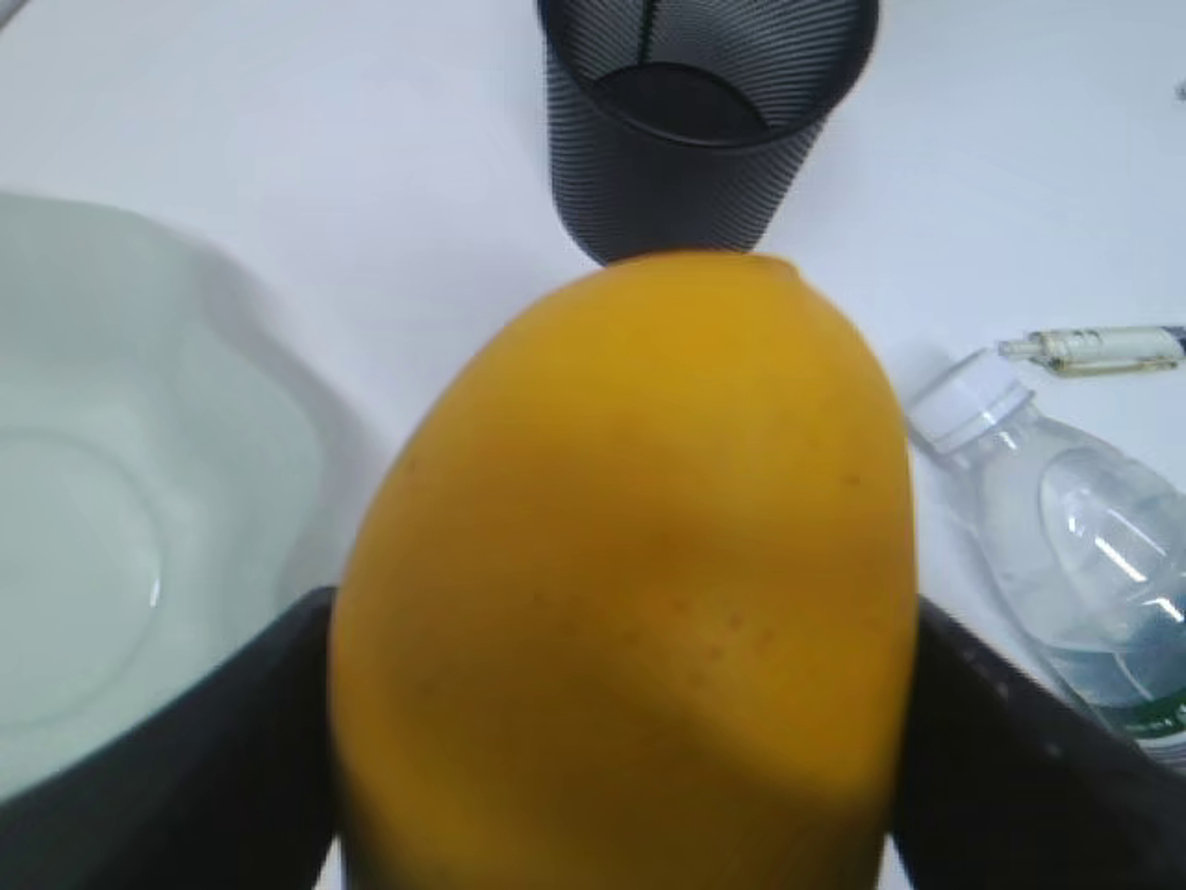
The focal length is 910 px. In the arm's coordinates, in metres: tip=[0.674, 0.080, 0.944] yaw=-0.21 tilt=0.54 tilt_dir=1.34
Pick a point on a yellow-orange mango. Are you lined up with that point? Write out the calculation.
Yellow-orange mango: at (630, 594)
Going straight down, the gripper lands at: (610, 652)
Offset right in the picture ≈ 0.000 m
Offset up in the picture ≈ 0.008 m
Picture right, in the arm's axes = (cos(yaw), sin(yaw)) = (cos(-0.21), sin(-0.21)) = (0.978, -0.208)
Picture up, in the arm's axes = (-sin(yaw), cos(yaw)) = (0.208, 0.978)
Move = offset right · picture right + offset up · picture up = 0.000 · (0.978, -0.208) + 0.008 · (0.208, 0.978) = (0.002, 0.008) m
Target = tip + move = (0.674, 0.080) + (0.002, 0.008) = (0.676, 0.088) m
Distance to move = √(0.002² + 0.008²) = 0.008 m
Lined up (within 0.02 m)? 0.008 < 0.02, so yes
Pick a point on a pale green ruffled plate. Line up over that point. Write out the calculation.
Pale green ruffled plate: at (112, 555)
Going straight down, the gripper lands at: (610, 652)
Offset right in the picture ≈ -0.146 m
Offset up in the picture ≈ 0.014 m
Picture right, in the arm's axes = (cos(yaw), sin(yaw)) = (cos(-0.21), sin(-0.21)) = (0.978, -0.208)
Picture up, in the arm's axes = (-sin(yaw), cos(yaw)) = (0.208, 0.978)
Move = offset right · picture right + offset up · picture up = -0.146 · (0.978, -0.208) + 0.014 · (0.208, 0.978) = (-0.140, 0.044) m
Target = tip + move = (0.674, 0.080) + (-0.140, 0.044) = (0.534, 0.124) m
Distance to move = √((-0.140)² + 0.044²) = 0.147 m
Lined up before moving (within 0.02 m)? 0.147 ≥ 0.02, so no
